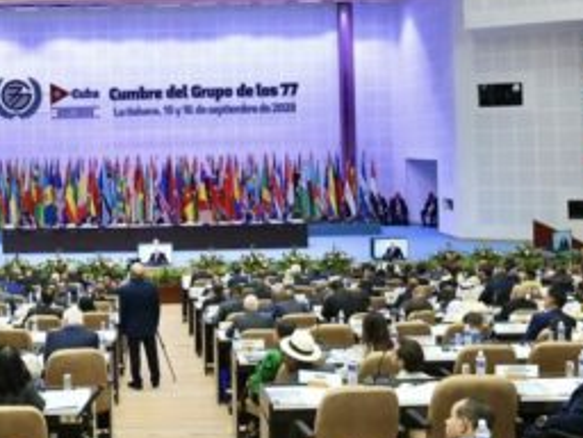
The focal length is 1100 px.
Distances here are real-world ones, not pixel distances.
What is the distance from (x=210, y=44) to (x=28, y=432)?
23128mm

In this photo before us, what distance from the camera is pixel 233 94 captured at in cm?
2817

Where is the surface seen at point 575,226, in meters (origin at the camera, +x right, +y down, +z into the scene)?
(5.75, 0.16, 23.87)

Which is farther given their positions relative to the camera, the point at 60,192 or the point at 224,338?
the point at 60,192

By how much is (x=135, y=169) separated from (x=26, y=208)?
2.97 metres

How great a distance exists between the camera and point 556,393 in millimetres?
6974

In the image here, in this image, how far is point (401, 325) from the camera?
377 inches

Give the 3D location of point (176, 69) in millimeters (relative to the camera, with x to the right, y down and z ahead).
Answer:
(-2945, -3818, 27970)

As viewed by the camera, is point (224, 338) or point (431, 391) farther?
point (224, 338)

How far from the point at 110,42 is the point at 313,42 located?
203 inches

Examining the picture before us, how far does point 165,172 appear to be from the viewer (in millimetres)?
27542

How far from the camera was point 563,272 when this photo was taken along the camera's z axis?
14.6 meters

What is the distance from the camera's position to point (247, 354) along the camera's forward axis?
8.88 meters

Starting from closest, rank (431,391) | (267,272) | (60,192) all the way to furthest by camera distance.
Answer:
(431,391)
(267,272)
(60,192)

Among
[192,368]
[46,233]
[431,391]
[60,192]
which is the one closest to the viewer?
[431,391]

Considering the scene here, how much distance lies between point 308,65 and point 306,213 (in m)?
3.97

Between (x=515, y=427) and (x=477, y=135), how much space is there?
18.1 meters

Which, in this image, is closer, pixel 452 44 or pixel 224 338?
pixel 224 338

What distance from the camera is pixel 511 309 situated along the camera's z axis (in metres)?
11.0

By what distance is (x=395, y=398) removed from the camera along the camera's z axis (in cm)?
639

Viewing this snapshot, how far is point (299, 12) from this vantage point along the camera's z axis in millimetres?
28385

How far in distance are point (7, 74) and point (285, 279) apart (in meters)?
15.1

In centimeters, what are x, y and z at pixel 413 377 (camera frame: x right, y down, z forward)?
(76, 101, 722)
